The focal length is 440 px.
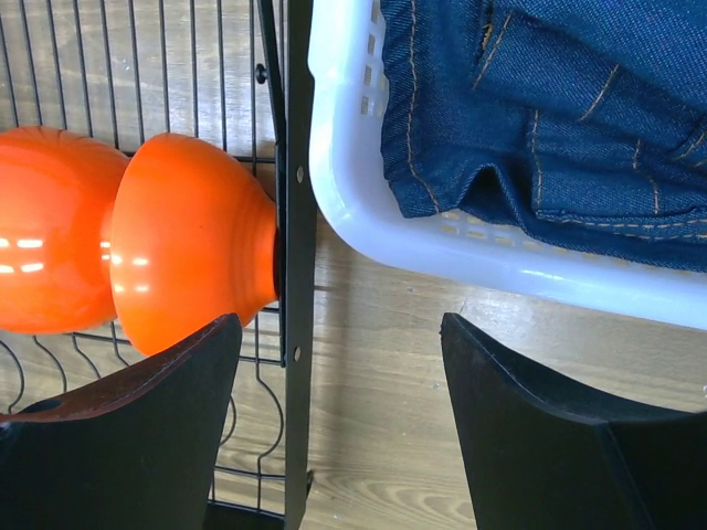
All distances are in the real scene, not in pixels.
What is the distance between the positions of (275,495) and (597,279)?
295 millimetres

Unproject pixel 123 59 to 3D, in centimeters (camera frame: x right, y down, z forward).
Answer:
(-14.5, -12.9, 26.5)

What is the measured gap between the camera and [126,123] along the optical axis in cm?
27.7

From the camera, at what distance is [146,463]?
8.2cm

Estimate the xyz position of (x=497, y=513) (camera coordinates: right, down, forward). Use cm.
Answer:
(3.0, 5.2, 9.1)

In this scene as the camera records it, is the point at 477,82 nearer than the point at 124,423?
No

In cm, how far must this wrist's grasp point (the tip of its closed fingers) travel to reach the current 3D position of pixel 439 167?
7.4

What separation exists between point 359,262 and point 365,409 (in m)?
0.105

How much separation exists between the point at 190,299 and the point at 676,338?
0.861ft

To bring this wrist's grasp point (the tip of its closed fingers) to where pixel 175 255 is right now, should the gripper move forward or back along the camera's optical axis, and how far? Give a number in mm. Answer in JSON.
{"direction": "forward", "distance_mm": 23}

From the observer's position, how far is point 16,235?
0.185 metres

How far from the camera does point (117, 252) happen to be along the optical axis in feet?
0.545

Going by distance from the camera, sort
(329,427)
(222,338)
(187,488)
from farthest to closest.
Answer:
1. (329,427)
2. (222,338)
3. (187,488)

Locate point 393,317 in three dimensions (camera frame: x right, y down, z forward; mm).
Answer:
(24, 32, 277)

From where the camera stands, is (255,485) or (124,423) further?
(255,485)

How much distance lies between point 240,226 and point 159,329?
0.055 meters

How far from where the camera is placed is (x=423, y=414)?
29.1 centimetres

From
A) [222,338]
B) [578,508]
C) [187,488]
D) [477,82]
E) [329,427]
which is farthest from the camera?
[329,427]

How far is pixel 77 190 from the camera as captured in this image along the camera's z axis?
0.641 feet

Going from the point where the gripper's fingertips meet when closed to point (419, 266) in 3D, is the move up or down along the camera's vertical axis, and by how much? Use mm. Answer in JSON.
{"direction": "up", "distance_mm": 20}

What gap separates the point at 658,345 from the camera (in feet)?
0.817

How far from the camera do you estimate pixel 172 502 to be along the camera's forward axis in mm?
93

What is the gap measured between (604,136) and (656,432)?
0.492ft

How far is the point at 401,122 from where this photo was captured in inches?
6.94

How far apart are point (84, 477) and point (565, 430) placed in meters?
0.070

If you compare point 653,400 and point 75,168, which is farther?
point 653,400

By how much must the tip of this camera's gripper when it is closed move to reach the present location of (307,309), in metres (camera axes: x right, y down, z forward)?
(-0.022, 0.005, 0.100)
